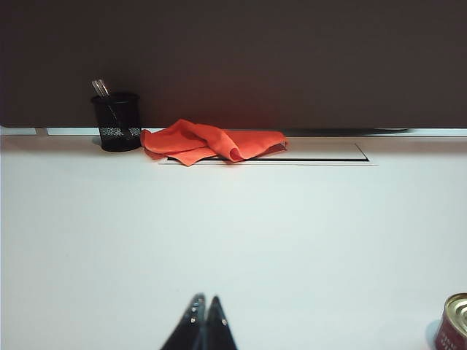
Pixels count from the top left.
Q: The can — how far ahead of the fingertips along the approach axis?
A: approx. 97 millimetres
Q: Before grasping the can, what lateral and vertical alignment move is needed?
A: 168 millimetres to the right / 148 millimetres down
